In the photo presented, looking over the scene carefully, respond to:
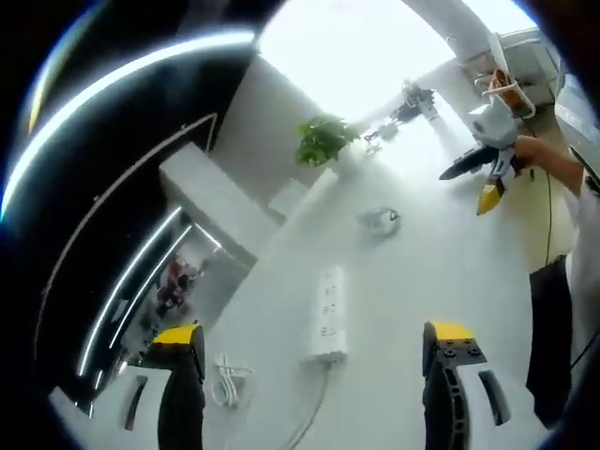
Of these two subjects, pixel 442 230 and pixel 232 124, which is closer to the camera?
pixel 442 230

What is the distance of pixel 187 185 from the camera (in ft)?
8.573

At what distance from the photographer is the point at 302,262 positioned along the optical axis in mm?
611

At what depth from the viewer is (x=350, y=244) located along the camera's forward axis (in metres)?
0.480

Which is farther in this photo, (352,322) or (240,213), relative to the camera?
(240,213)

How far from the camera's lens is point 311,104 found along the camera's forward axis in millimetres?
1653

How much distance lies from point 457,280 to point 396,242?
0.162 m

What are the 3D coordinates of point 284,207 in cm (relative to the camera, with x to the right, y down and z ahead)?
(-17.9, -20.2, 150.5)

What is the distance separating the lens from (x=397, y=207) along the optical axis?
42.9 centimetres

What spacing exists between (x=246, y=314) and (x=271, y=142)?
211.7 cm

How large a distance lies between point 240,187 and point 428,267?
10.813 ft

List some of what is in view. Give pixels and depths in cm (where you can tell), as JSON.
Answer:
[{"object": "loose white cable", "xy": [230, 380]}, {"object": "coiled cable", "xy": [382, 219]}, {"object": "white desk", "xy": [403, 281], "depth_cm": 28.2}, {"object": "potted plant", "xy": [323, 139], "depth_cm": 82.4}, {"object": "white power strip", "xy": [328, 315], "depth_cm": 31.6}]

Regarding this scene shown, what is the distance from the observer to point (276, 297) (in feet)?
1.878

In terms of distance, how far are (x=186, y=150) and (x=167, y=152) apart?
35.9 centimetres

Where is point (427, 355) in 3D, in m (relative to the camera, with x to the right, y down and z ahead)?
(0.061, 0.062, 0.074)

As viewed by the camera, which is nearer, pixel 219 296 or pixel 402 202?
pixel 402 202

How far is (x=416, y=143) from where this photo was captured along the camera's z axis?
583 mm

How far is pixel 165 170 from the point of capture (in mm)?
2405
